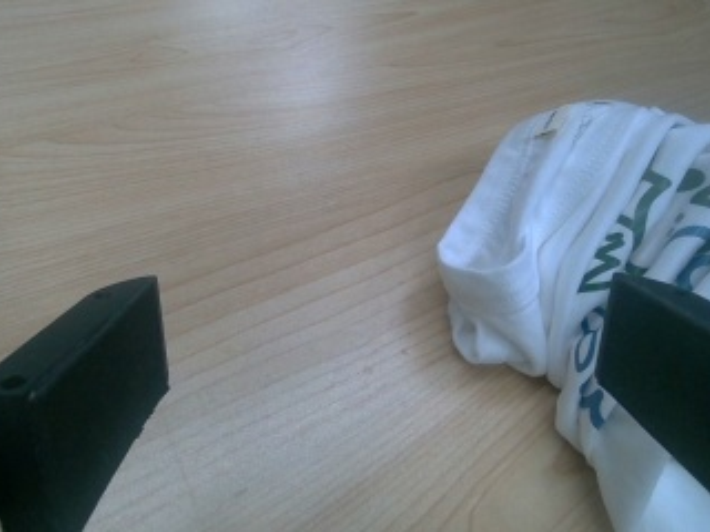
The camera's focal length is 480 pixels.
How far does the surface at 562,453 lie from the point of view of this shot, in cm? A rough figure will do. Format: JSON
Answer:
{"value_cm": 19}
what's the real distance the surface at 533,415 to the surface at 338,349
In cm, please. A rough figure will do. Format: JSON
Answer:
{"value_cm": 8}
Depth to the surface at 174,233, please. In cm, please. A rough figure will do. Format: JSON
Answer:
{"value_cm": 21}
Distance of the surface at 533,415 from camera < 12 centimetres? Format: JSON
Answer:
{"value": false}
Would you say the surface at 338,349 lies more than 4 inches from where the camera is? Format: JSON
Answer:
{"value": true}
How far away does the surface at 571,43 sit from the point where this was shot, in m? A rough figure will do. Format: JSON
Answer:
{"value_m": 0.37}
